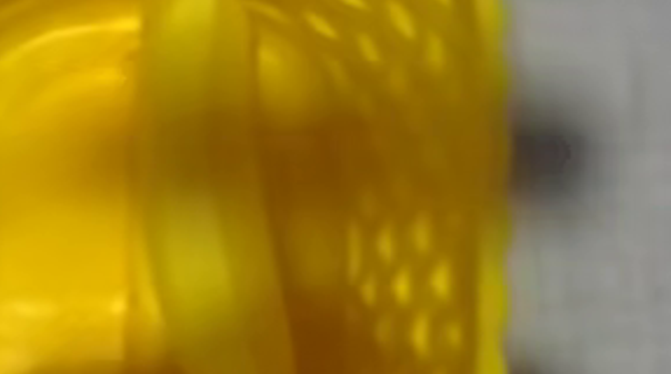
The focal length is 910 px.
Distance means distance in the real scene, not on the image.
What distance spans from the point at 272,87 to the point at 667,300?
15.2 centimetres

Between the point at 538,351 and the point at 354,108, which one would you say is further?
the point at 538,351

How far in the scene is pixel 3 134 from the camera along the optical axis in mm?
282

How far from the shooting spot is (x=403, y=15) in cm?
23.6

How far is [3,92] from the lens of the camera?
0.284 metres

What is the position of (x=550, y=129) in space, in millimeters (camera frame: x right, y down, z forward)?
(73, -20, 306)

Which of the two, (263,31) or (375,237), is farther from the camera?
(263,31)

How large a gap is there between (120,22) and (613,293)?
0.613ft

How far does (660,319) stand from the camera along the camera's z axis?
0.978ft

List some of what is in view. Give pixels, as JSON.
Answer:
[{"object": "banana", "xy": [213, 237]}]

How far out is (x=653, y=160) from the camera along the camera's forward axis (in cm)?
30.8

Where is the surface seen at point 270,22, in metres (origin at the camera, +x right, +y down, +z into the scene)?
(-0.020, -0.051, 0.276)

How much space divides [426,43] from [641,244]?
0.402ft

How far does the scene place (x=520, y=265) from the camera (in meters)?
0.296

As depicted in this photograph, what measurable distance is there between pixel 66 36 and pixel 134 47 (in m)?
0.023

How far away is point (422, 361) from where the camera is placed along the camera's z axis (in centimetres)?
22.3

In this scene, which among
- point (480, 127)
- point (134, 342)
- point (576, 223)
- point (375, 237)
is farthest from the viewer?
point (576, 223)

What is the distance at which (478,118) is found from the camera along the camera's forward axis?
205 millimetres
